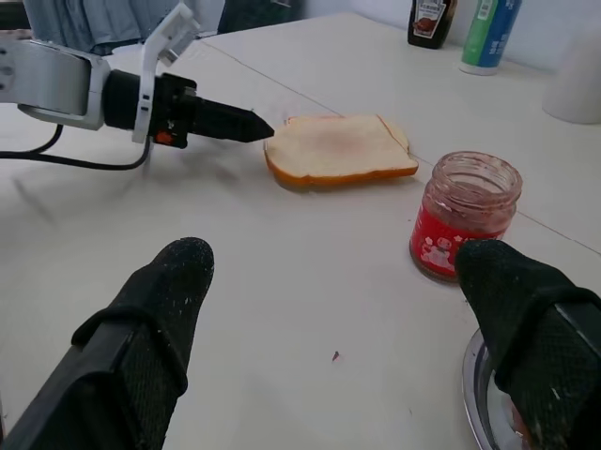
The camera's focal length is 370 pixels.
Looking at this photo, what's the depth of point (127, 185)? Answer in centimeters. 34.8 centimeters
Looking at this photo, what's the depth of point (102, 318)? Answer in centimeters. 6.6 centimeters
Looking at this photo, what's the depth of point (303, 144)? Answer in centimeters. 39.4 centimeters
Looking at this photo, what's the depth of point (356, 179)? Answer in centimeters. 35.3 centimeters
Looking at this photo, what's the depth of point (15, 76)? Answer in centimeters. 27.7 centimeters
Looking at this photo, what's the depth of point (505, 281)? Answer in centimeters. 8.0 centimeters
Report the depth value at point (203, 281). Answer in centimeters. 9.4 centimeters
